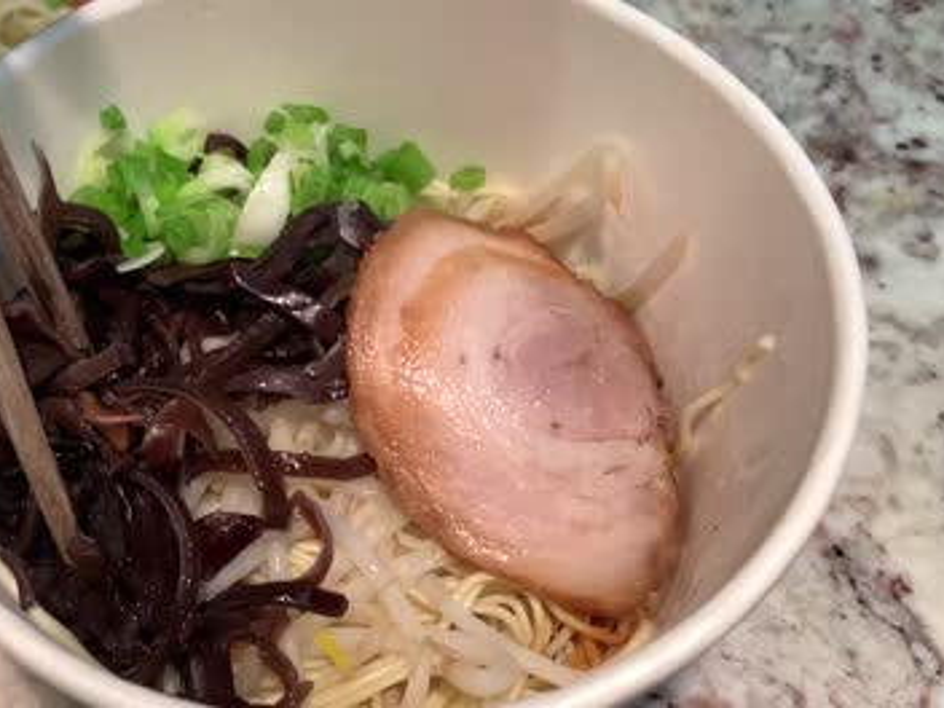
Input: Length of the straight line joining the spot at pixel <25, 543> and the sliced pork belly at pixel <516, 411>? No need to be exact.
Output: 9 centimetres
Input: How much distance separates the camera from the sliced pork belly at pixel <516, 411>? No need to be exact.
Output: 36 centimetres
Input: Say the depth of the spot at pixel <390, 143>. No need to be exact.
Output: 41 centimetres
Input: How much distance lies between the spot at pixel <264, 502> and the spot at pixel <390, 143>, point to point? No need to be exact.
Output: 9 centimetres
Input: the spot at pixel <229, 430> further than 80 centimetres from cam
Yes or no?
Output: no
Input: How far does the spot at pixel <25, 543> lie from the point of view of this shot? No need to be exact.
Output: 34 centimetres
